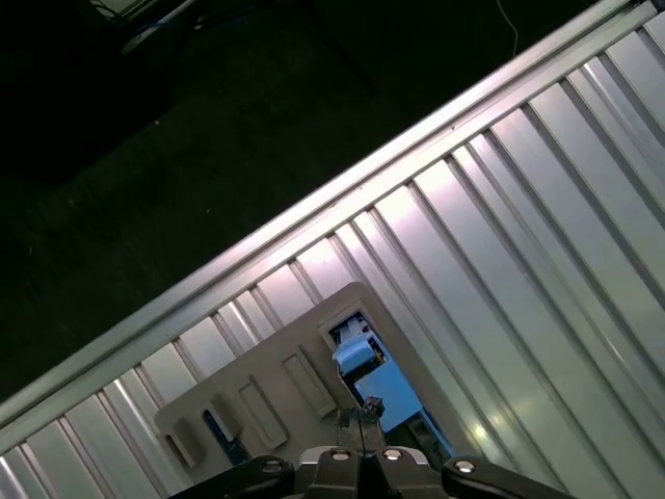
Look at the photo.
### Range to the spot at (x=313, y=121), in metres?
1.172 m

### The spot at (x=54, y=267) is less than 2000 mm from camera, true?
yes

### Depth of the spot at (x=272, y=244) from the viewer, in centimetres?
35.0 cm

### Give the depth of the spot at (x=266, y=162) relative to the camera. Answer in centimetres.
116.9 cm

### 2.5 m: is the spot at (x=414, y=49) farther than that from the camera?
no

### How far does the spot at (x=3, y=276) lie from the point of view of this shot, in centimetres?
117.7 cm

